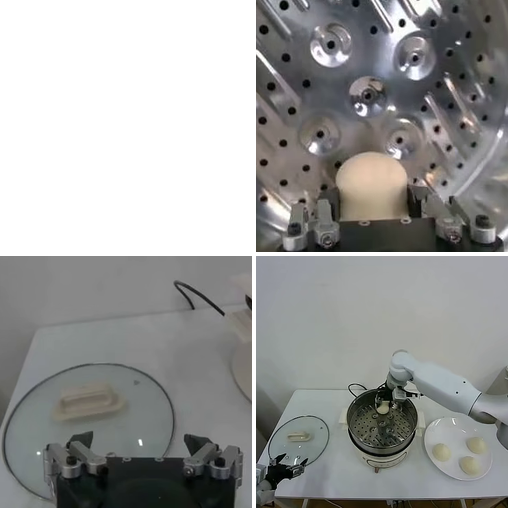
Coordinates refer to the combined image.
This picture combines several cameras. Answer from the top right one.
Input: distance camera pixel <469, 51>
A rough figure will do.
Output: 0.26 m, roughly.
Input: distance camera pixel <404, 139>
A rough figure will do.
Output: 0.26 m, roughly.
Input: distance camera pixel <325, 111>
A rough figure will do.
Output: 0.23 m, roughly.
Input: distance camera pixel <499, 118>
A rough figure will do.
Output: 0.29 m, roughly.
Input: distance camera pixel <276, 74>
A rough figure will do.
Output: 0.21 m, roughly.
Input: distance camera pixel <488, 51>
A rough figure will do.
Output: 0.27 m, roughly.
